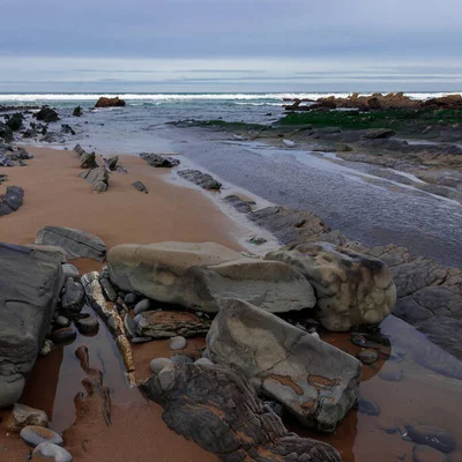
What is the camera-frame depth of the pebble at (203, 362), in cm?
343.4
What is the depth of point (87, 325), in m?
4.34
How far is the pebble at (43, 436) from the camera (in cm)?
276.6
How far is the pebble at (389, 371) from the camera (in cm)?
397.9
